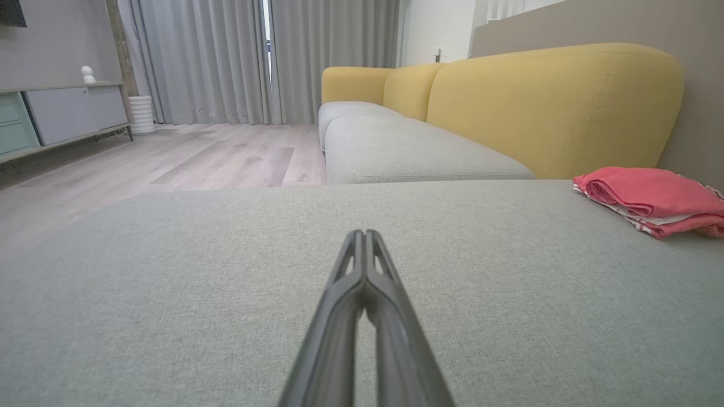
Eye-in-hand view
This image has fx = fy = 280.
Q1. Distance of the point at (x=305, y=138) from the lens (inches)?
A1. Approx. 109.5 inches

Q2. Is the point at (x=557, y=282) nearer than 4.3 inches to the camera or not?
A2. No

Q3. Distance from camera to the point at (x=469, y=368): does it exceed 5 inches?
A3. Yes

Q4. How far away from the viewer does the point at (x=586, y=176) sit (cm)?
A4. Approx. 46.7 centimetres

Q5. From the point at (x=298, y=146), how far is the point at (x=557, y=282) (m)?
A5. Approx. 2.380 metres

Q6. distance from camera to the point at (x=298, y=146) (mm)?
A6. Approx. 2444 millimetres

